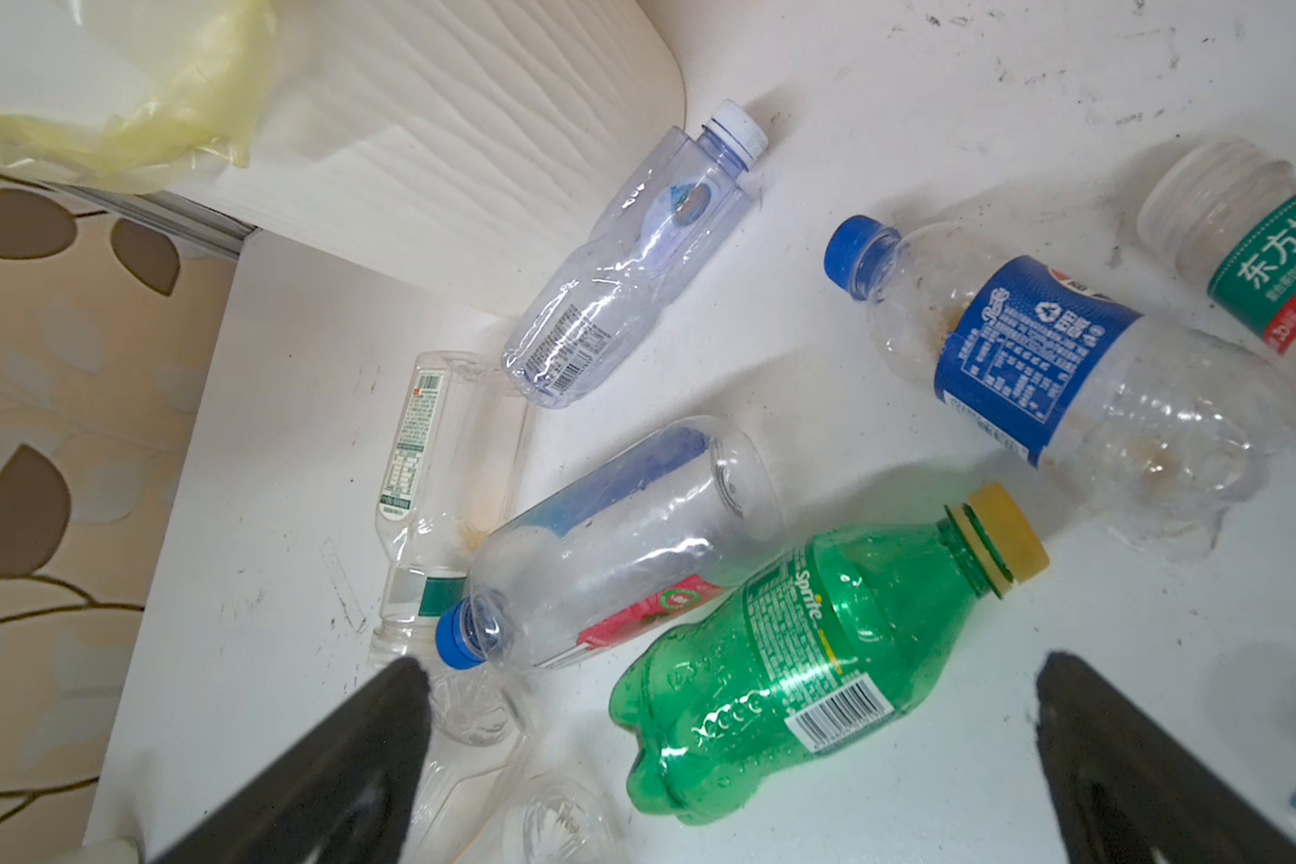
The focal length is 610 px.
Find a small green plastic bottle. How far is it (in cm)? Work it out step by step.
Location: (793, 664)
Edge pixels: (639, 750), (1032, 528)
Size in pixels = sqrt((1032 - 639)^2 + (750 - 528)^2) = 451 px
Actual size: about 15.6 cm
Distance = focal length * actual size / size in pixels = 610 * 15.6 / 451 = 21.1 cm
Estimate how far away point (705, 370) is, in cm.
32.7
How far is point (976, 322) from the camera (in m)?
0.202
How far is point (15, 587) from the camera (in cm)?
55.2
